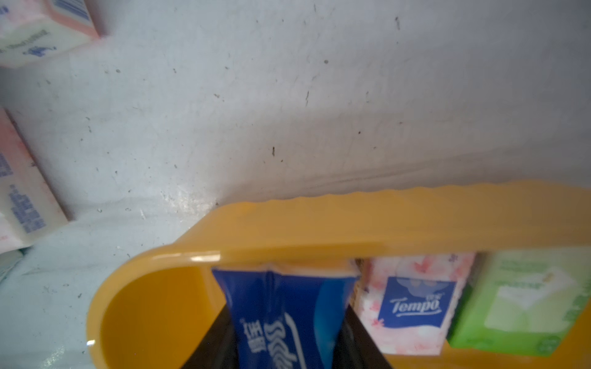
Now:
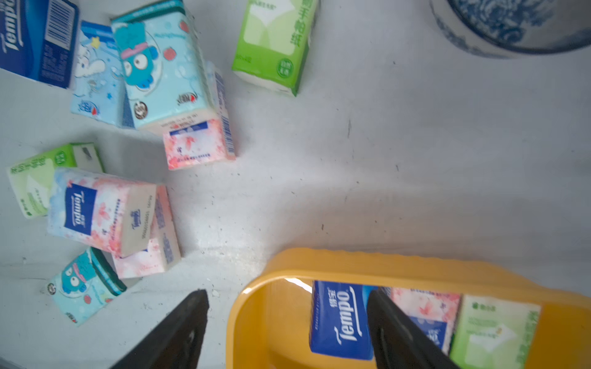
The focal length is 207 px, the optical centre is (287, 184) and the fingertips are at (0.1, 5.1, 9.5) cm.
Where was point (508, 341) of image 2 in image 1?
[560, 291]
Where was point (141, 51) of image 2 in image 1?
out of view
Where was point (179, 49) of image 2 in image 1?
out of view
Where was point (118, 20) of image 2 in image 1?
out of view
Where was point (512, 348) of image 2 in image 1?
[562, 301]
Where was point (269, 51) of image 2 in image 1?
out of view
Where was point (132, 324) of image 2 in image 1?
[39, 312]
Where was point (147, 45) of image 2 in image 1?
out of view
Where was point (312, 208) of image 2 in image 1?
[254, 120]
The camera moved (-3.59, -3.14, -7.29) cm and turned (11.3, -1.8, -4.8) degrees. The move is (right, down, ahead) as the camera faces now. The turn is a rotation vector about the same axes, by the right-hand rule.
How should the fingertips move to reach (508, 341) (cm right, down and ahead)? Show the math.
In image 1: (560, 291)
Lens distortion: small
Corrected for the turn = (560, 291) rotated by (-11.3, 1.8, 4.8) degrees = (610, 386)
Disparity in x = 610 − 508 = 102 px
Pixels from centre = 610 − 287 = 323 px
Depth = (focal length × move right − pixels from centre × move ahead) ÷ disparity = (207 × (-3.59) − 323 × (-7.29)) ÷ 102 = (-743.13 − (-2354.67)) ÷ 102 = 1611.54 ÷ 102 = 15.8 cm
Right of the camera ≈ 16.9 cm
Down from the camera ≈ 11.2 cm
Offset = (right, down, depth) − fingertips = (16.9, 11.2, 15.8) − (0.1, 5.1, 9.5) = (16.8, 6.1, 6.3) cm
Would the fingertips close on that exact spot? no
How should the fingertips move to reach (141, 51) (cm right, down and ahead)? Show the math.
In image 1: out of view, so can't triangulate
Depth by eye ≈ 13.8 cm
Right of the camera ≈ -9.7 cm
Down from the camera ≈ -8.3 cm
Offset = (right, down, depth) − fingertips = (-9.7, -8.3, 13.8) − (0.1, 5.1, 9.5) = (-9.8, -13.4, 4.3) cm
Would the fingertips close on that exact spot? no
